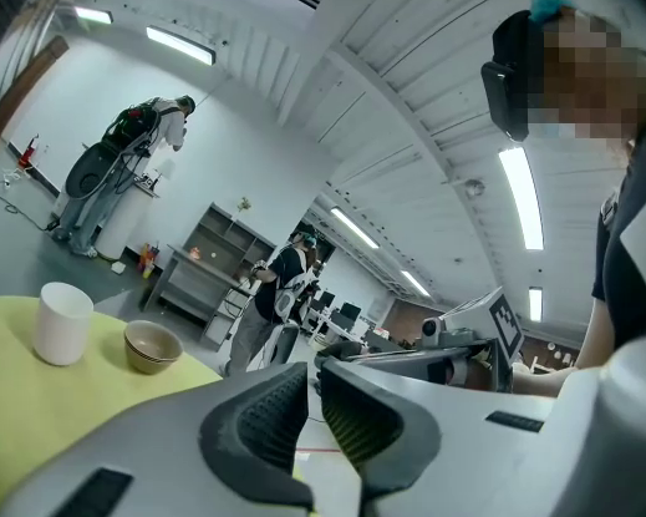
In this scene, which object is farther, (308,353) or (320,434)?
(308,353)

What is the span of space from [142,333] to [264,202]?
203.8cm

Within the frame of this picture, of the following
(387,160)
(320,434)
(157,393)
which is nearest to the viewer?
(157,393)

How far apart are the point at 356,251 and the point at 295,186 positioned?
2.502 metres

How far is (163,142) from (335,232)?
3.491 metres

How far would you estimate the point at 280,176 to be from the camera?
218.4cm

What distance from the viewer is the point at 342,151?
237.2 cm

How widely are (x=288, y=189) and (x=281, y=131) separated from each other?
31.72 inches

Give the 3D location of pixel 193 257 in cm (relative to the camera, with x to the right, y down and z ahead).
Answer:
(-124.8, -2.9, 159.4)

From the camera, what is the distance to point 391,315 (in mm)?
5233

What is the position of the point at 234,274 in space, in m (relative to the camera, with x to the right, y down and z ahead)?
(-0.982, 0.172, 1.959)

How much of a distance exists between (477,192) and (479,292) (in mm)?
3088

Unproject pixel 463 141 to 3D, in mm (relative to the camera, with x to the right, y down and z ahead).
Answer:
(1294, -1092, 1384)

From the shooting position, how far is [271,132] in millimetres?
2109

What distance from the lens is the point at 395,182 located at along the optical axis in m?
2.392

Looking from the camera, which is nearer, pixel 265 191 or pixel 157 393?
pixel 157 393

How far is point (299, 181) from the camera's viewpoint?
7.542 feet

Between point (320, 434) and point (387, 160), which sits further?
point (387, 160)

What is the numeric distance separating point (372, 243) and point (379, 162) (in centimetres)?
149.1

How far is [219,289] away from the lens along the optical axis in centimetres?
186.5

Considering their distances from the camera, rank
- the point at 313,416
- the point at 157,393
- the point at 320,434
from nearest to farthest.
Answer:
the point at 157,393 → the point at 320,434 → the point at 313,416

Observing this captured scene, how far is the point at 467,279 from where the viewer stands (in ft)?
10.869

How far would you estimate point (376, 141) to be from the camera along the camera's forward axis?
1.964 meters
